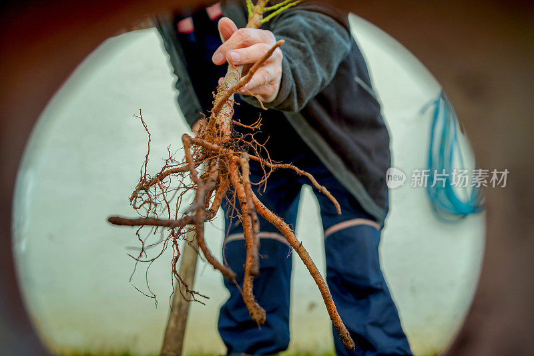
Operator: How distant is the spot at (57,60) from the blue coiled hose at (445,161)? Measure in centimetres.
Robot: Around 189.9cm.
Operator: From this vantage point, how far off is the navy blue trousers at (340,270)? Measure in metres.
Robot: Around 1.622m.
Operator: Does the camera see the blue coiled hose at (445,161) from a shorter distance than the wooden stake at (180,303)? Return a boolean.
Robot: False
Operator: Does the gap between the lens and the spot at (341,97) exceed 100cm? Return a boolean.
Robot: True
